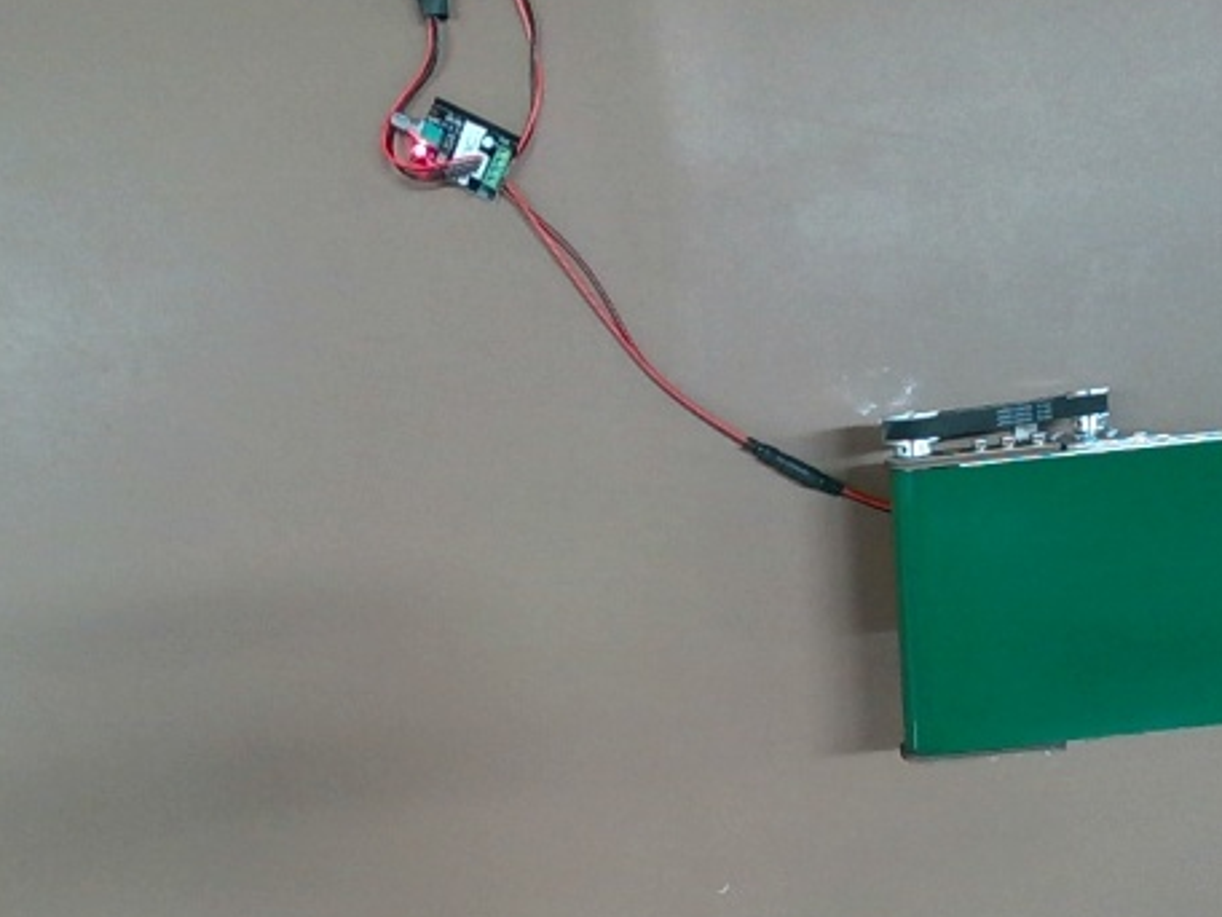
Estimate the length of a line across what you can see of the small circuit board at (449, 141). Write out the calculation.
Physical size ≈ 5.1 cm
Edge pixels: (418, 126), (507, 171)
Apparent size = sqrt((507 - 418)^2 + (171 - 126)^2) = 100 px
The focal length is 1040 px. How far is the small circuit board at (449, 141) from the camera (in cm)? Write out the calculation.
Distance = focal length * physical size / apparent size = 1040 * 5.1 / 100 = 53.0 cm
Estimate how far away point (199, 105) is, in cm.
54.6
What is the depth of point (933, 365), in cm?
56.5
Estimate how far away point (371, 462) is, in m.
0.582
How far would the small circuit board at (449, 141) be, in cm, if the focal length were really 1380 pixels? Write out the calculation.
Distance = focal length * physical size / apparent size = 1380 * 5.1 / 100 = 70.4 cm
